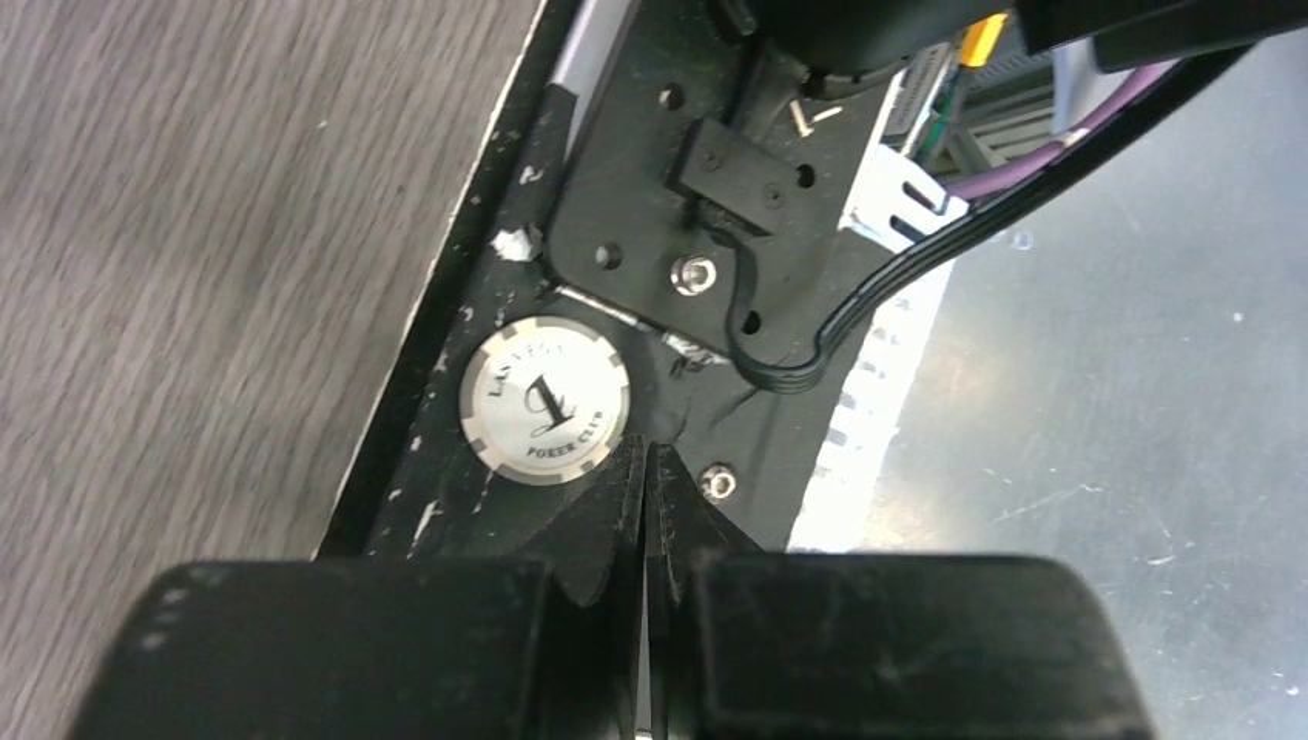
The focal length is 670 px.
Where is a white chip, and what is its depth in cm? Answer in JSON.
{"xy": [546, 389], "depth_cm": 15.7}
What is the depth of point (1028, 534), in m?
0.226
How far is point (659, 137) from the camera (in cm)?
15.5
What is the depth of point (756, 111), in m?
0.161
